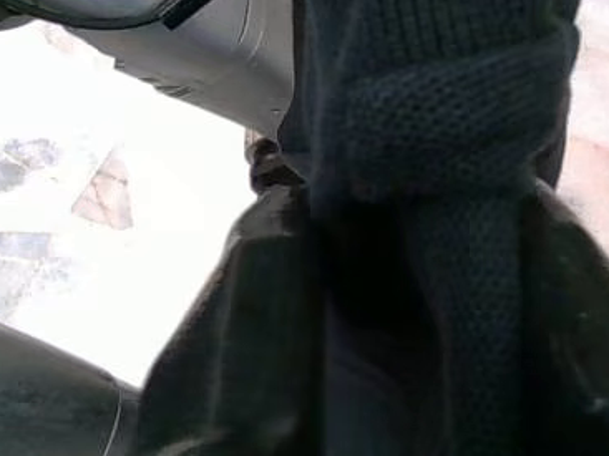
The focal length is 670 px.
[request] how far away is the surface at column 505, row 2 from the shirt at column 455, row 115
[reply] 1.1cm
[request] What depth would a depth sensor at the camera report for the surface at column 505, row 2?
[reply] 6.0cm
[request] the camera and the shirt at column 455, row 115 more than 14cm apart?
[reply] no
[request] Work out how far the surface at column 261, row 145 is from the camera's viewpoint.
[reply] 46.3cm
[request] Tell me the distance from the viewpoint to the surface at column 397, row 40.
[reply] 6.3cm
